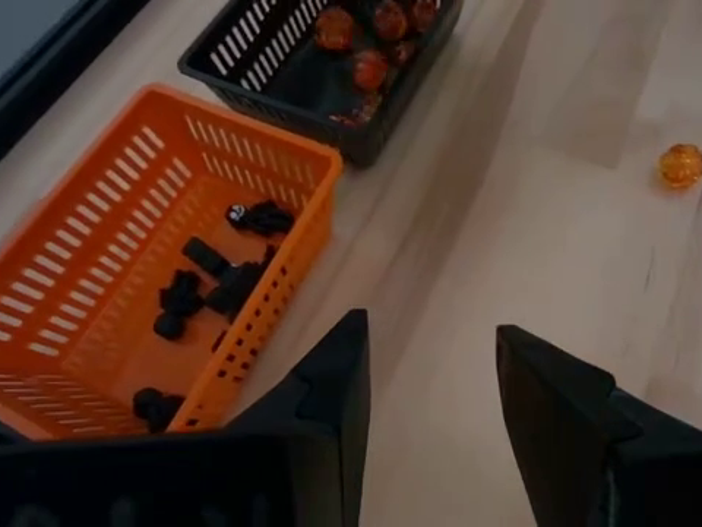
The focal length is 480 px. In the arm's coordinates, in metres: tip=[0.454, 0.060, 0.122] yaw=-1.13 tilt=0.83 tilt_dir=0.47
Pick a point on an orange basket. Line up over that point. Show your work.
Orange basket: at (54, 350)
Spot straight below the gripper: (446, 431)
Error right in the image ~ -0.187 m
Error up in the image ~ 0.034 m
Image right, in the arm's axes = (cos(yaw), sin(yaw)) = (cos(-1.13), sin(-1.13)) = (0.427, -0.904)
Image up, in the arm's axes = (-sin(yaw), cos(yaw)) = (0.904, 0.427)
Move = error right * image right + error up * image up = -0.187 * (0.427, -0.904) + 0.034 * (0.904, 0.427) = (-0.049, 0.184) m
New position = tip + move = (0.454, 0.060) + (-0.049, 0.184) = (0.405, 0.244) m
Length of the move = sqrt((-0.049)**2 + 0.184**2) = 0.190 m
Lined up before moving (within 0.02 m)? 0.190 >= 0.02, so no
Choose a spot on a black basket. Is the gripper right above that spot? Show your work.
Black basket: at (256, 59)
Spot straight below the gripper: (446, 431)
Error right in the image ~ -0.108 m
Error up in the image ~ 0.206 m
Image right, in the arm's axes = (cos(yaw), sin(yaw)) = (cos(-1.13), sin(-1.13)) = (0.427, -0.904)
Image up, in the arm's axes = (-sin(yaw), cos(yaw)) = (0.904, 0.427)
Move = error right * image right + error up * image up = -0.108 * (0.427, -0.904) + 0.206 * (0.904, 0.427) = (0.140, 0.186) m
New position = tip + move = (0.454, 0.060) + (0.140, 0.186) = (0.594, 0.246) m
Length of the move = sqrt(0.140**2 + 0.186**2) = 0.233 m
Lined up (within 0.02 m)? 0.233 >= 0.02, so no
